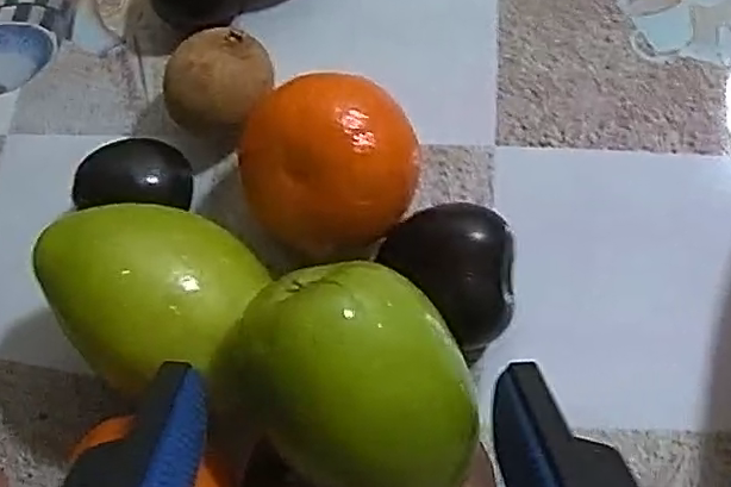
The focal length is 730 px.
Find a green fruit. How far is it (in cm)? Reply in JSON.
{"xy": [342, 361], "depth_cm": 10.8}
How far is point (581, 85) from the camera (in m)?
0.17
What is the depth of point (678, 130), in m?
0.16
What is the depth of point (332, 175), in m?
0.14
